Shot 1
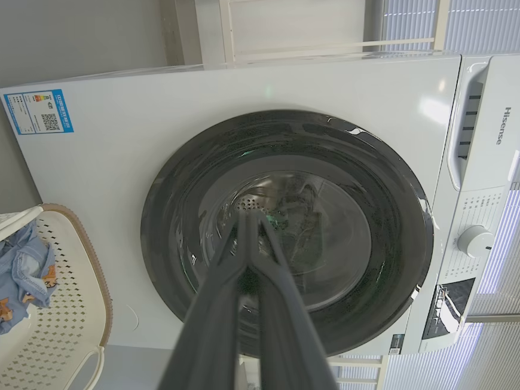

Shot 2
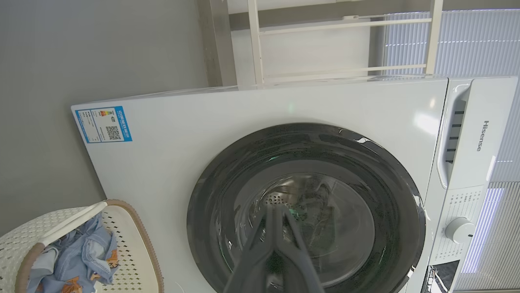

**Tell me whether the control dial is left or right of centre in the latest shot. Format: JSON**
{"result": "right"}

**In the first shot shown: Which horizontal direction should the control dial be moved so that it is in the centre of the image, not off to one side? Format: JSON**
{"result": "left"}

